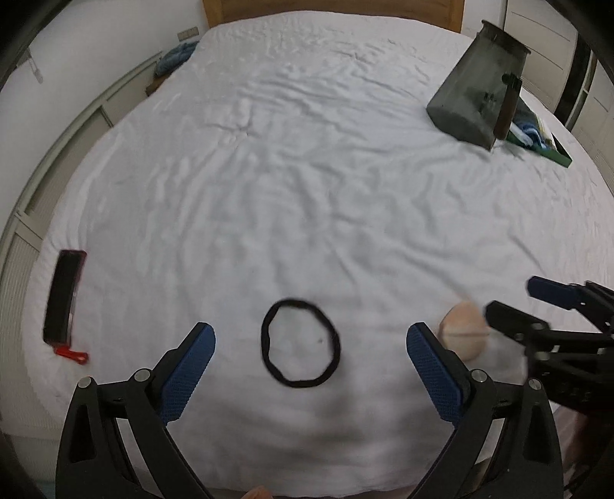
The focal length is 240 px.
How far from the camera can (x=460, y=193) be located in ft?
0.721

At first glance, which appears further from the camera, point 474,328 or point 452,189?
point 452,189

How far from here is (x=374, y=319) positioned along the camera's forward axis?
17.5cm

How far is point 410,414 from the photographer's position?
0.132 metres

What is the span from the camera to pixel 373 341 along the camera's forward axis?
0.165 metres

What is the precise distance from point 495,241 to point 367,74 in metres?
0.430

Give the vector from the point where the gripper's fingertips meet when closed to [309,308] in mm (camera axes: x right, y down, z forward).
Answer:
(2, 2, 52)

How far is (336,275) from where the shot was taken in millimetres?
195

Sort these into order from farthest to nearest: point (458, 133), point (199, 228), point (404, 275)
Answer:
point (458, 133) → point (199, 228) → point (404, 275)

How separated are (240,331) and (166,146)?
310 millimetres

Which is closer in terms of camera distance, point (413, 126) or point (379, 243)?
point (379, 243)

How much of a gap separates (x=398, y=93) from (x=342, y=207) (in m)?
0.310

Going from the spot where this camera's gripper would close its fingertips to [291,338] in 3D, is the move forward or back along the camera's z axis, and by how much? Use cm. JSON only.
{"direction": "forward", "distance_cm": 4.3}

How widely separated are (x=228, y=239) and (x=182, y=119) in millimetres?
308

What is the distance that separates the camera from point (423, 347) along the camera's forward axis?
0.284 feet

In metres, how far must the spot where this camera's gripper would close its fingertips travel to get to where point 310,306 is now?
0.052

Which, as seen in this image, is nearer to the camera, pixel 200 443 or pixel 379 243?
pixel 200 443

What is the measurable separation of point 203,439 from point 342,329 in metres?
0.145

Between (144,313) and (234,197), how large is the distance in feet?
0.488

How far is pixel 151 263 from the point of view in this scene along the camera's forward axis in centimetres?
20.3

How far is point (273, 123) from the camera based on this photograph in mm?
295

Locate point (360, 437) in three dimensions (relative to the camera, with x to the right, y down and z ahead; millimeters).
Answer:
(37, 123, 129)

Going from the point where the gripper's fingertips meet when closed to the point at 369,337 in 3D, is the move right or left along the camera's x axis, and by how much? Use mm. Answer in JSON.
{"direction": "right", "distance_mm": 47}

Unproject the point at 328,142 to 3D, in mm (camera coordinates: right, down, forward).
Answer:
(26, -147, 266)

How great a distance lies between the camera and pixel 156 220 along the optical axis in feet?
0.742

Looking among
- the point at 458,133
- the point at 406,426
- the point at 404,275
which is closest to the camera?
the point at 406,426

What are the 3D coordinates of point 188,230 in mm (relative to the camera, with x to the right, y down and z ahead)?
(-122, -32, 220)
